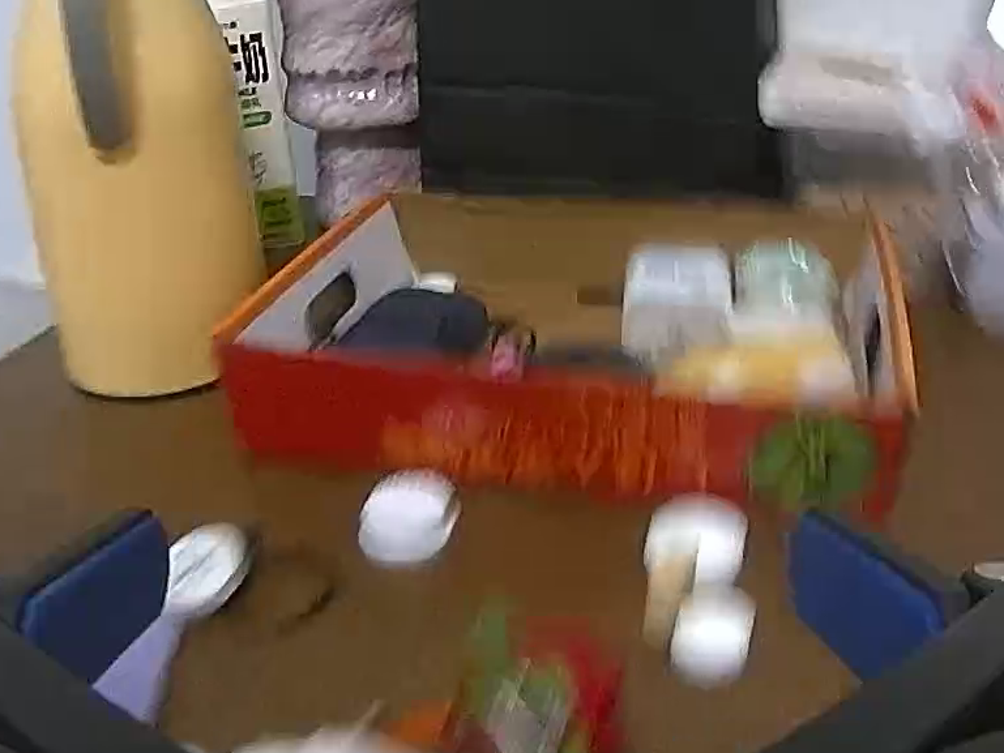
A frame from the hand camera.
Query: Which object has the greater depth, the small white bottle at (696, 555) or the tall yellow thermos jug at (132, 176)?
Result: The tall yellow thermos jug.
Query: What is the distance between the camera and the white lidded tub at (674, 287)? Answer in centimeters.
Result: 55.2 centimeters.
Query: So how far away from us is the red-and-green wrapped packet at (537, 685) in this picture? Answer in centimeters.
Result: 28.0 centimeters.
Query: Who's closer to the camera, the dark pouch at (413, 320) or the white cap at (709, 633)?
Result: The white cap.
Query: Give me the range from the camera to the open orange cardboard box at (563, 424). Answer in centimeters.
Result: 41.3 centimeters.
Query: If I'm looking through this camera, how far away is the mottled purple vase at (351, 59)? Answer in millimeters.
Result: 704 millimeters.
